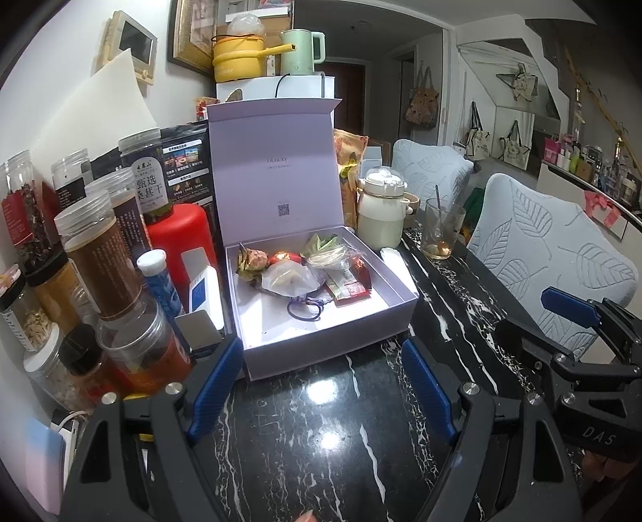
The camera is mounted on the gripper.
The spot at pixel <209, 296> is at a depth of 0.245m.
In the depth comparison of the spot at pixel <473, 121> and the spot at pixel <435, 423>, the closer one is the spot at pixel <435, 423>.
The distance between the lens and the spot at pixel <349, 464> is 0.183m.
